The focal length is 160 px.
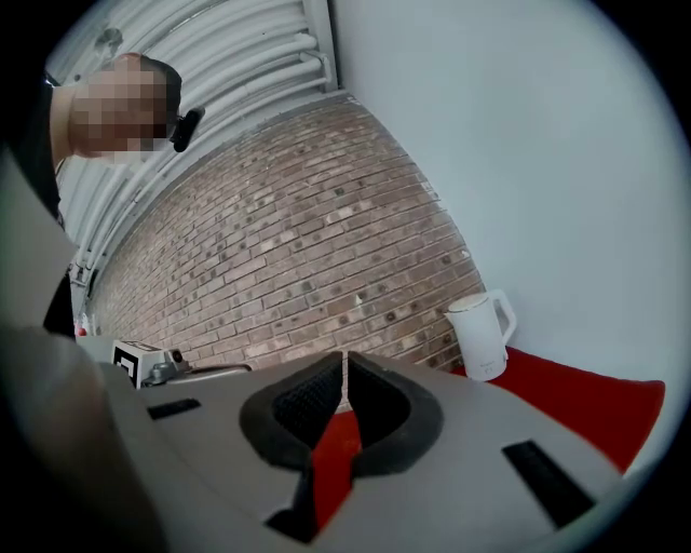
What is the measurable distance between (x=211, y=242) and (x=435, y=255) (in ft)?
3.560

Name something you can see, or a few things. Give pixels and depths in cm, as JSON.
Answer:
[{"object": "kettle", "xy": [483, 335], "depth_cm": 38.5}]

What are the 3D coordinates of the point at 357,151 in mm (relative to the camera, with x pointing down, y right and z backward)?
(-642, 72, -731)

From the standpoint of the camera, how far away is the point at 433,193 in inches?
26.22

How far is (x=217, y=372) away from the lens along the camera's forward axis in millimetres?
148

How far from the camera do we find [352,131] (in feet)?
2.499

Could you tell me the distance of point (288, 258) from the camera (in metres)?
0.664

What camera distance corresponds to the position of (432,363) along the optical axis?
556 millimetres

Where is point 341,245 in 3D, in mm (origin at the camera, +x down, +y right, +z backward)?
(-120, -10, -656)

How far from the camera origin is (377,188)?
2.256 feet

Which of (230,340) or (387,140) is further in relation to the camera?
(387,140)

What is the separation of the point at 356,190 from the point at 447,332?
2.358ft

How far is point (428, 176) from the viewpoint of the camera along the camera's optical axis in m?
0.667

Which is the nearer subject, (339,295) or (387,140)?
(339,295)

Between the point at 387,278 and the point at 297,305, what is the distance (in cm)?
37.0

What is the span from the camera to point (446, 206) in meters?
0.647

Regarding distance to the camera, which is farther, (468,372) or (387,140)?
(387,140)

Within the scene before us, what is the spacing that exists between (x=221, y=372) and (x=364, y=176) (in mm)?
837
